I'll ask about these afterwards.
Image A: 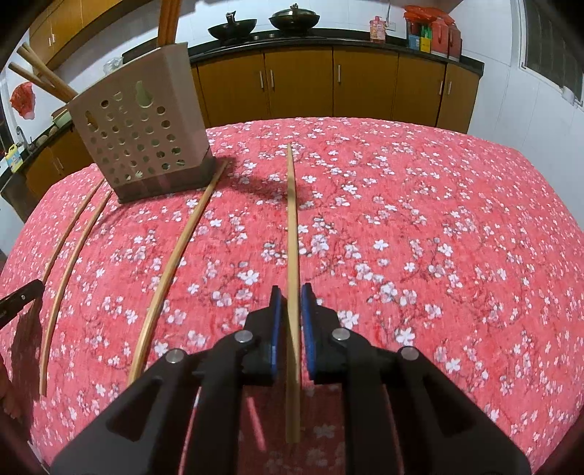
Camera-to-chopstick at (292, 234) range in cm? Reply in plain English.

16.1 cm from the camera.

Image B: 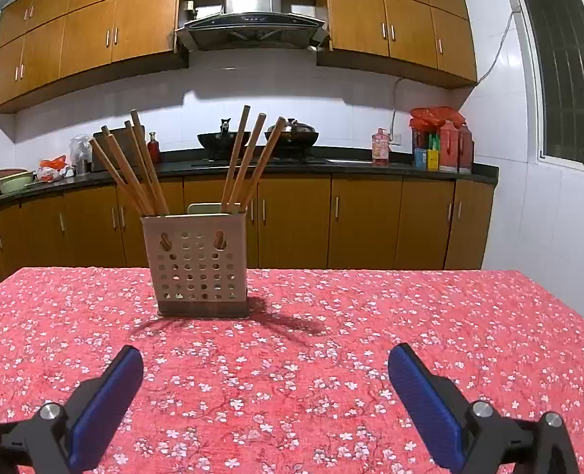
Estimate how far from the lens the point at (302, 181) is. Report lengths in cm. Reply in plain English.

Approximately 151.3 cm.

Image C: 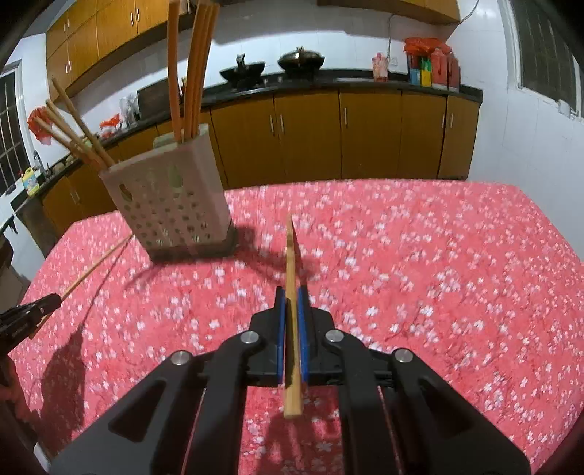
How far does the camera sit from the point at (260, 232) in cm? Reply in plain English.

29.1 cm from the camera.

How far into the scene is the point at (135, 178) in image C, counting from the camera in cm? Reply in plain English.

Somewhere near 18.3 cm.

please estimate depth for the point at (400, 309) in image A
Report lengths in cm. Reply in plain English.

About 11.9 cm from the camera.

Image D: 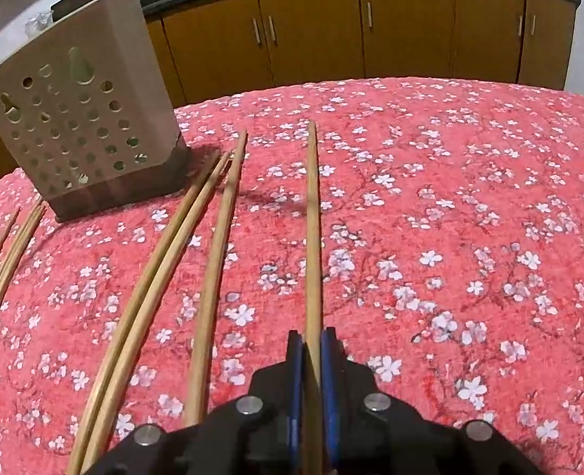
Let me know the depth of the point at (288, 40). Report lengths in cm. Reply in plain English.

113.1 cm, roughly.

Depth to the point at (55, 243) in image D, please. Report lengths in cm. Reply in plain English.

The point at (55, 243) in image D sits about 21.3 cm away.

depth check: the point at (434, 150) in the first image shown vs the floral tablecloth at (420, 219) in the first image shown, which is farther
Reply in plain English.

I think the point at (434, 150) in the first image shown.

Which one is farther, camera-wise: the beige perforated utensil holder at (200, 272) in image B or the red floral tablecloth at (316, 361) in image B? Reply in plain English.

The farther one is the beige perforated utensil holder.

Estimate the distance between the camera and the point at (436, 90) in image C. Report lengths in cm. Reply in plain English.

About 101.8 cm from the camera.

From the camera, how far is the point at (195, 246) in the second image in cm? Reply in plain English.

Close to 35.5 cm.

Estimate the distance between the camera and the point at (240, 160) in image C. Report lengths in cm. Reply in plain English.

I'd say 132.9 cm.

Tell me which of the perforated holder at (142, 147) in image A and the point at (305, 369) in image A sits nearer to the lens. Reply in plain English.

The point at (305, 369) in image A, by the look of it.

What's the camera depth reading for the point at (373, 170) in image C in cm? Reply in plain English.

Looks like 141.6 cm.

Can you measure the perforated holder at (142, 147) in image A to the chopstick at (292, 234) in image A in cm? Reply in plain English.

They're about 16.5 cm apart.

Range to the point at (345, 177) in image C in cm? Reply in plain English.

Roughly 144.6 cm from the viewpoint.

